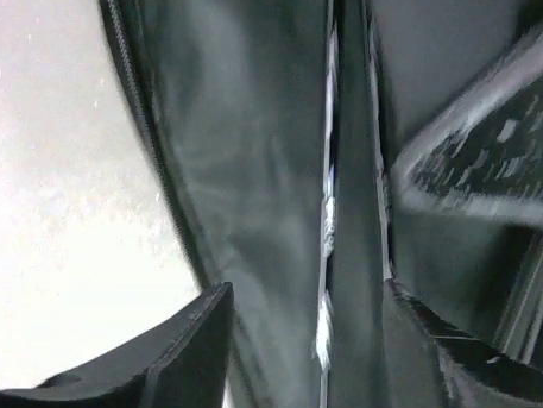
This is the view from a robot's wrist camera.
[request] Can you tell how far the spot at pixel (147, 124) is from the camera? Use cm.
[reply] approximately 24.3 cm
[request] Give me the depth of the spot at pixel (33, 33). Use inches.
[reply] approximately 9.5 in
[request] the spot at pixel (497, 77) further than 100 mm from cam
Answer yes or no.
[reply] no
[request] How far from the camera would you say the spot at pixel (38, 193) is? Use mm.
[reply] approximately 253 mm
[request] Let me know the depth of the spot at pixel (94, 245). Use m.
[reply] approximately 0.254 m
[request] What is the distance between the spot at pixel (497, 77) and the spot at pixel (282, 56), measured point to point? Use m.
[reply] approximately 0.159 m
